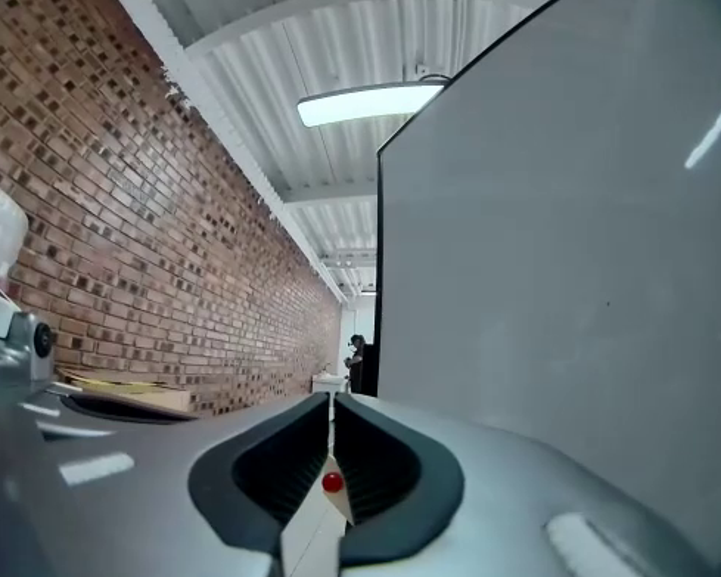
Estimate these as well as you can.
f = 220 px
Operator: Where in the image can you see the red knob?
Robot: (331, 483)
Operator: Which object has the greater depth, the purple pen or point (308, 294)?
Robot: No purple pen in view, so I can't say.
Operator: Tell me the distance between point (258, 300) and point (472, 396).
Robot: Close to 1.98 meters.
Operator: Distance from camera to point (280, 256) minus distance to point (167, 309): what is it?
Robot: My estimate is 1.38 meters.
